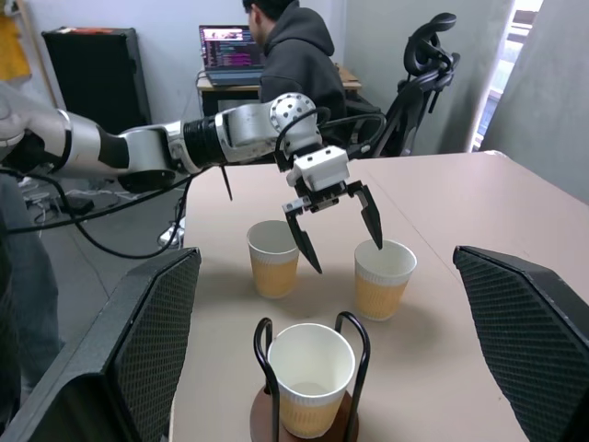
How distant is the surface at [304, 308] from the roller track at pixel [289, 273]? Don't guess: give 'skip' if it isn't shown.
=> skip
Give a pixel on a person, and its distance along the optical axis in centimetres. Don't guess: give 'skip' if it isn't shown.
=> [290, 60], 113.4 centimeters
distance from camera to the surface at [151, 127]?
=> roughly 44.9 centimeters
Do you have the office chair in sight? (yes/no)
=> yes
